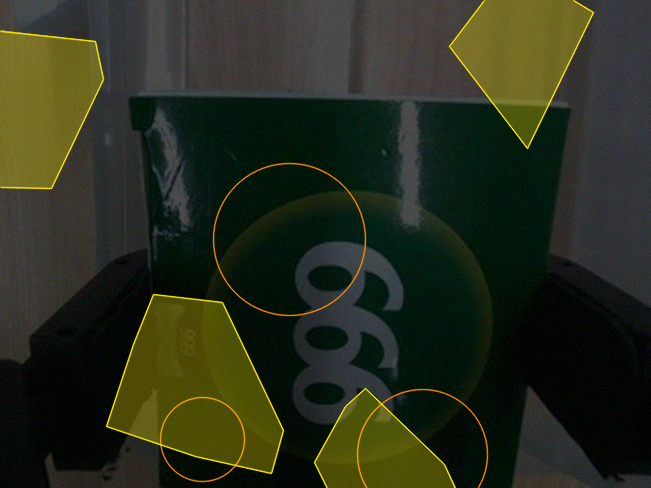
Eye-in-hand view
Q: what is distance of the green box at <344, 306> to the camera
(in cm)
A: about 8.3 cm
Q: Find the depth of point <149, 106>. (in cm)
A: about 7.6 cm
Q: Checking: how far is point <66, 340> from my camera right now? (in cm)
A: about 6.0 cm
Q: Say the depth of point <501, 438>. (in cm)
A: about 9.3 cm
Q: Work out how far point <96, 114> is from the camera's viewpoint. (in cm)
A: about 19.0 cm
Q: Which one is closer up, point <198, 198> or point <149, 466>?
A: point <198, 198>
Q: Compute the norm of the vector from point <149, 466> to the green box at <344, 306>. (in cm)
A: about 18.6 cm
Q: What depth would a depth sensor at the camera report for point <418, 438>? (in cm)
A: about 9.0 cm
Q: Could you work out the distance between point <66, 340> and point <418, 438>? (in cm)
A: about 6.8 cm
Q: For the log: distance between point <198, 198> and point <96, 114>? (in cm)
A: about 14.6 cm
